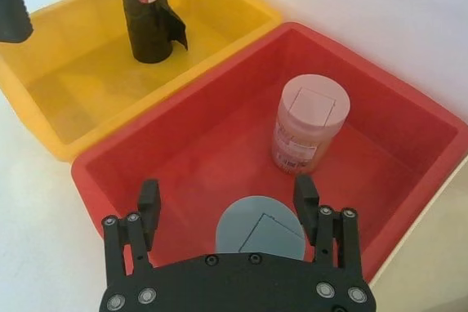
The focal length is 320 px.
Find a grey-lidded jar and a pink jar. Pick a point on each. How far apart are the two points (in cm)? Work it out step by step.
Grey-lidded jar: at (262, 229), depth ≈ 17.7 cm
Pink jar: at (310, 120), depth ≈ 22.5 cm
Offset in the image plane ≈ 7.2 cm
Depth offset = 22.5 - 17.7 = 4.8 cm
Total distance = √(offset in the image plane² + depth offset²) = √(7.2² + 4.8²) = 8.7 cm
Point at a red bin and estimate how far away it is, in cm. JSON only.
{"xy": [197, 140], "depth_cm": 30.4}
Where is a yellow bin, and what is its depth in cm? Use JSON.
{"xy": [56, 75], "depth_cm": 35.7}
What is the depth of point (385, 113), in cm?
27.6
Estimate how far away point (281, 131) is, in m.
0.250
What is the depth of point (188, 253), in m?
0.249
